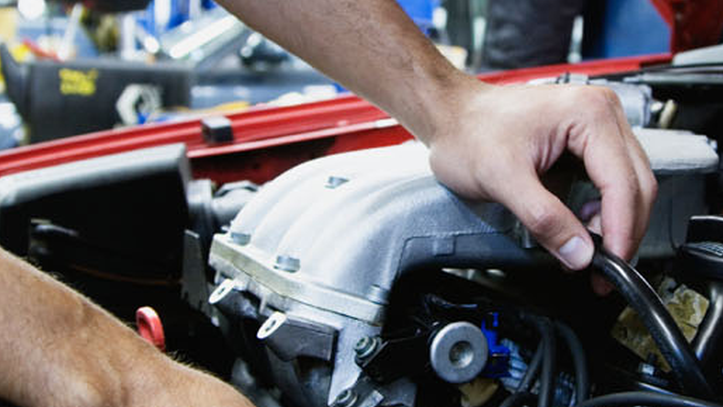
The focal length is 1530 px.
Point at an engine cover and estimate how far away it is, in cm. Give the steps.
Pixel: (384, 237)
Edge pixels: (210, 304), (715, 157)
Size in the image = sqrt((715 - 210)^2 + (304 - 157)^2) = 526 px
Real size: about 35.9 cm
Depth = focal length * real size / size in the image = 1530 * 35.9 / 526 = 104.4 cm
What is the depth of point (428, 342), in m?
1.00
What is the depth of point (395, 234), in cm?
101.3
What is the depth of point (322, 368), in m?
1.01
